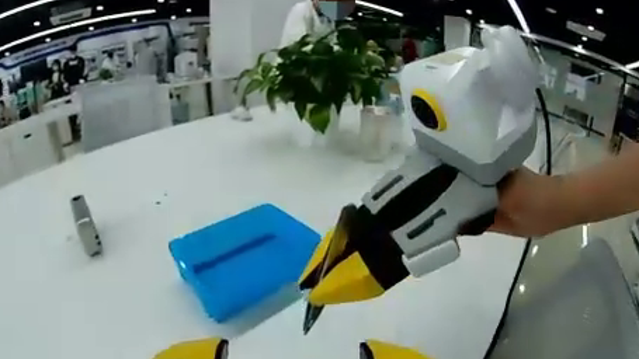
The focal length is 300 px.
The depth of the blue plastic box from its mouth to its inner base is 49 mm.
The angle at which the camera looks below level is 26 deg.
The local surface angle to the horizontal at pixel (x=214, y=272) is 3 deg.
